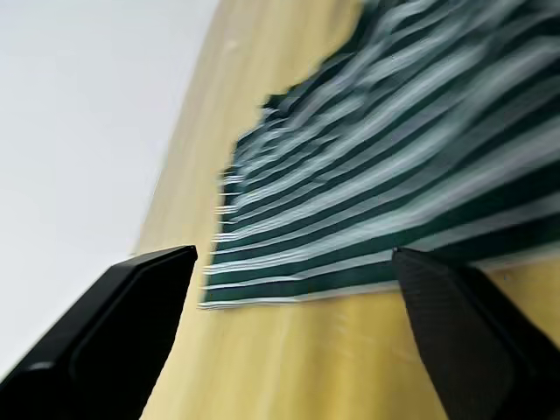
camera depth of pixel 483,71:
0.142 metres
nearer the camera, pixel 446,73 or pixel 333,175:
Pixel 446,73
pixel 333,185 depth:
0.198 metres
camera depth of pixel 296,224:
0.216 metres
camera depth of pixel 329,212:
0.193 metres
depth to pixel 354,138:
0.198 metres
